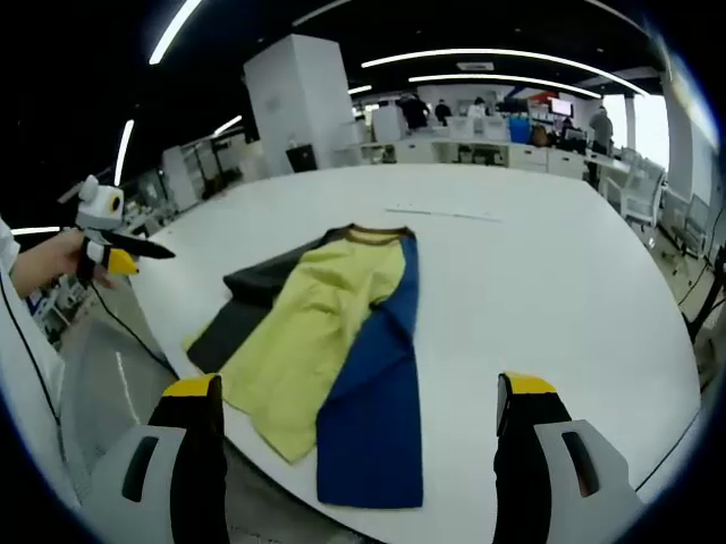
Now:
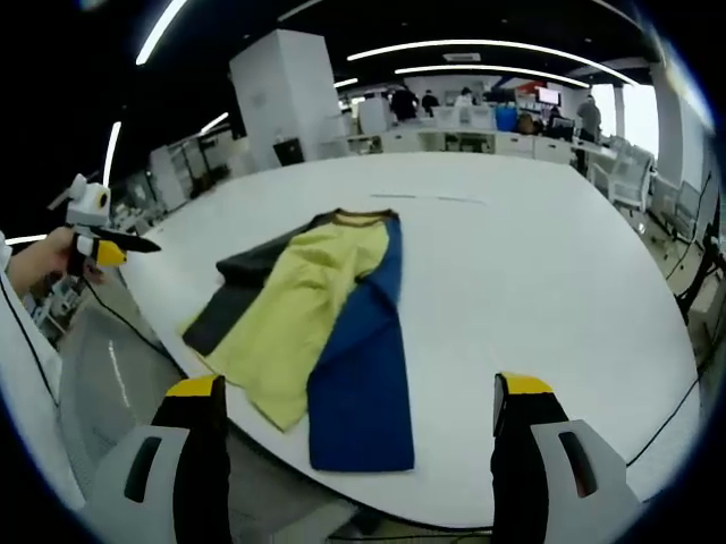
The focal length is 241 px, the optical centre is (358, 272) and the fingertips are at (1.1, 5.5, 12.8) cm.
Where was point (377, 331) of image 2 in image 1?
[391, 365]
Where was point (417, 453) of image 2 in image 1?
[426, 488]
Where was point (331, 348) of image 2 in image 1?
[343, 381]
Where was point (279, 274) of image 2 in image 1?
[289, 295]
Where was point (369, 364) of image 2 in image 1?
[382, 399]
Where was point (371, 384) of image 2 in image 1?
[383, 421]
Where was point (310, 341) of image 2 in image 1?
[321, 371]
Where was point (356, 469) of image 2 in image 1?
[364, 505]
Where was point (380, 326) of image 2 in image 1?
[395, 360]
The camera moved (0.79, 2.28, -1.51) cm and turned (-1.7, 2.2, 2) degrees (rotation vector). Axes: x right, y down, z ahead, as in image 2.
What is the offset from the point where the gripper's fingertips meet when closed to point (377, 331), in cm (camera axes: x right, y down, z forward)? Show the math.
Match in image 1: (391, 365)
Lens distortion: too large to triangulate
Depth by eye: about 25.1 cm
Right of the camera: about 1.9 cm
Down from the camera: about 6.3 cm
From the fingertips = (right, down, depth) - fingertips = (1.9, 6.3, 25.1) - (1.1, 5.5, 12.8) = (0.8, 0.8, 12.3) cm
Would closing now pinch that exact spot? no
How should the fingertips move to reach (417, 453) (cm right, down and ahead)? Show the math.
Match in image 1: (426, 488)
Lens distortion: too large to triangulate
Depth by eye: about 14.7 cm
Right of the camera: about 4.6 cm
Down from the camera: about 14.4 cm
From the fingertips = (right, down, depth) - fingertips = (4.6, 14.4, 14.7) - (1.1, 5.5, 12.8) = (3.5, 8.9, 1.9) cm
Would closing now pinch that exact spot? no
